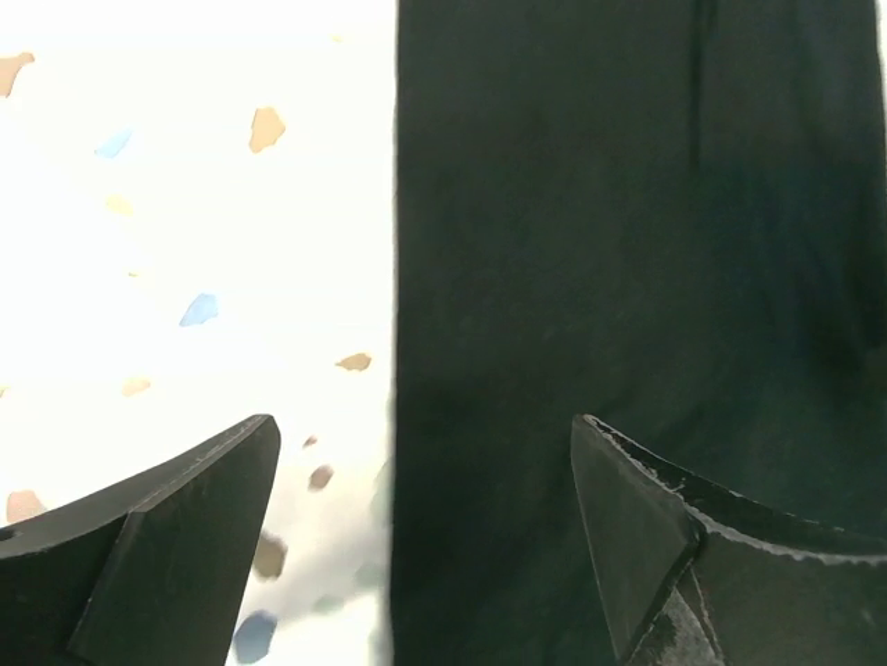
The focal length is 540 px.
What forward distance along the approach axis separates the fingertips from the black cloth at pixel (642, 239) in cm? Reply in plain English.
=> In the gripper's forward direction, the gap from the tips to the black cloth measures 9.7 cm.
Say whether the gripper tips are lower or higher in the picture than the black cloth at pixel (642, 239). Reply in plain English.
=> The gripper tips are lower in the picture.
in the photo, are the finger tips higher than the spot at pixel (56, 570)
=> Yes.
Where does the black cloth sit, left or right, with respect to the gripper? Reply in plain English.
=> To reach the black cloth, the hand has to go right.
